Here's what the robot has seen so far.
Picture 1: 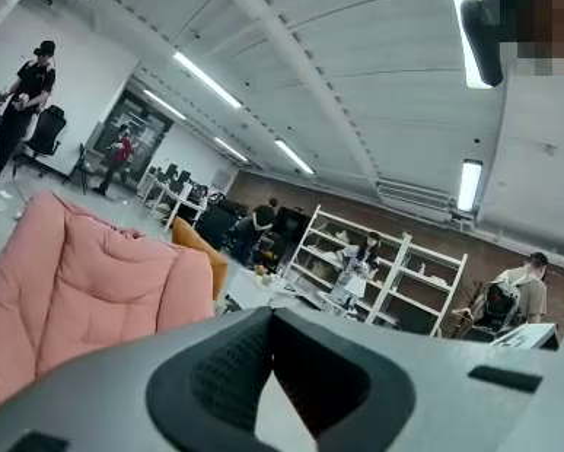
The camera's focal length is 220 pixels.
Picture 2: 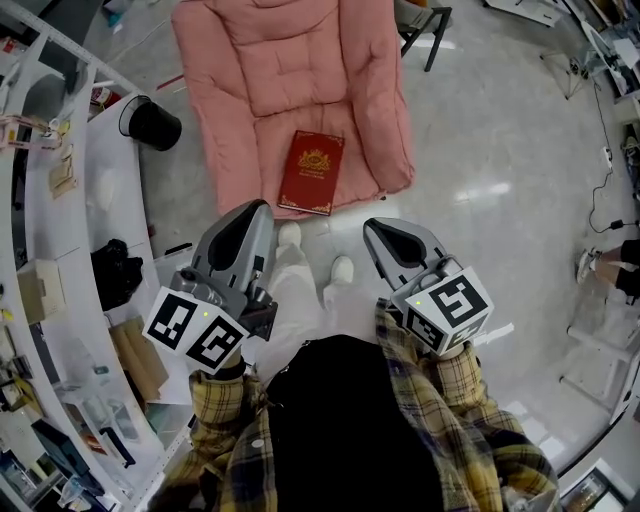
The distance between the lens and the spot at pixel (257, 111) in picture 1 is 380 cm.
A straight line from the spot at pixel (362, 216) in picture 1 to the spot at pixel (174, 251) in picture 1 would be 425 cm long.
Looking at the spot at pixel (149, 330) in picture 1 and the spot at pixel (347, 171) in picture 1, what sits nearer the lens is the spot at pixel (149, 330) in picture 1.
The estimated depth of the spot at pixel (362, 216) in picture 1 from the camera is 446 cm.
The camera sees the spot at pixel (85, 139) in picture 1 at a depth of 287 cm.
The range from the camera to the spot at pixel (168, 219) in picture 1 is 404 cm.
